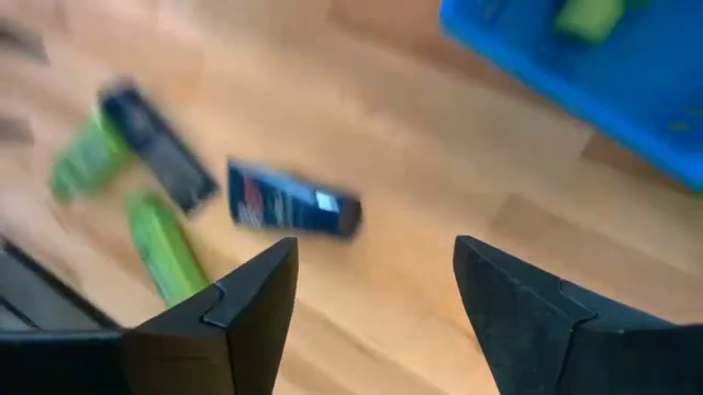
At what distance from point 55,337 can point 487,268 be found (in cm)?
8.7

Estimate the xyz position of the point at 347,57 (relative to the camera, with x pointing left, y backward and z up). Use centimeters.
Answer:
(0.2, -21.0, 8.2)

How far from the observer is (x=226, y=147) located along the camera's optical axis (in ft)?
0.838

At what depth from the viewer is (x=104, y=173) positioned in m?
0.283

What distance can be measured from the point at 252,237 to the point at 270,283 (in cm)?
19.7

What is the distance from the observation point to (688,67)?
15.3 centimetres

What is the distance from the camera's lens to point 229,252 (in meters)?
0.278

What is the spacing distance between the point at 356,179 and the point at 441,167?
0.172ft

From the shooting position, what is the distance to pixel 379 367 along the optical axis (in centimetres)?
24.7

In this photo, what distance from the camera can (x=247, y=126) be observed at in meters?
0.246

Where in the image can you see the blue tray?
(527, 55)

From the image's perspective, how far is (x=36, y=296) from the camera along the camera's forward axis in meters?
0.377

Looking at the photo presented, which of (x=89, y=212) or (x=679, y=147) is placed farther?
(x=89, y=212)

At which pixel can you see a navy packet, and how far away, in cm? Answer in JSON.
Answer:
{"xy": [292, 209], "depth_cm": 22.6}

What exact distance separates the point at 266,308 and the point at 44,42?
0.371 m

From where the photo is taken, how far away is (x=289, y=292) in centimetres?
9.4

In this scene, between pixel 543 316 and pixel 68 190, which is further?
pixel 68 190

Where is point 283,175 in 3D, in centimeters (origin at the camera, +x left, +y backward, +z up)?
(4.5, -23.8, 1.5)

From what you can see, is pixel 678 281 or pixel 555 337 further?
pixel 678 281
